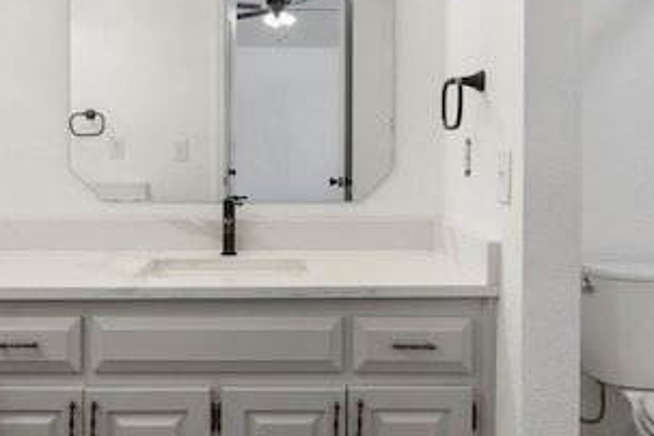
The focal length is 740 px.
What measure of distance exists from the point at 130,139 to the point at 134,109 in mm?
98

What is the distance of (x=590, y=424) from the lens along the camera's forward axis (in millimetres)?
2504

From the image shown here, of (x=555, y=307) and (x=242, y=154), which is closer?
(x=555, y=307)

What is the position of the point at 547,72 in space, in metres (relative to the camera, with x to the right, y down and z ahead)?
(0.48, -0.32, 1.64)

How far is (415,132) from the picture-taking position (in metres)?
2.40

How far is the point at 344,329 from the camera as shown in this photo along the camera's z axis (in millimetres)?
1856

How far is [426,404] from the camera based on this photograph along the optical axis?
1883 millimetres

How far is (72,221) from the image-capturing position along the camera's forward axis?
2.31 meters

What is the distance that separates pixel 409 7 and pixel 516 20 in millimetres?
756

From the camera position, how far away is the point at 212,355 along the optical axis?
5.98 ft

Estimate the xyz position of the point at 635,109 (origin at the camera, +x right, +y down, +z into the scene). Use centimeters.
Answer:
(99, -36, 241)

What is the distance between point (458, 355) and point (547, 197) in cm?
46

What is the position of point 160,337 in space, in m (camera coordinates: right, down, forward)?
(-0.41, 0.29, 1.81)

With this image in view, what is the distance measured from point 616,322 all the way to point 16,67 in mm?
2003

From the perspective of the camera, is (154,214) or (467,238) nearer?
(467,238)

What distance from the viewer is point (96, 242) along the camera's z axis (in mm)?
2327

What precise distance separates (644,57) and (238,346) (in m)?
1.59

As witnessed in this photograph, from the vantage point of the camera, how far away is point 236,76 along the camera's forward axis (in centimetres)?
232

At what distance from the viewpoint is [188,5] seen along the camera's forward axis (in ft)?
7.54

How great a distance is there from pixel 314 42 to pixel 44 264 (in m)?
1.06

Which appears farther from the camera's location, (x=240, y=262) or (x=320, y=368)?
(x=240, y=262)
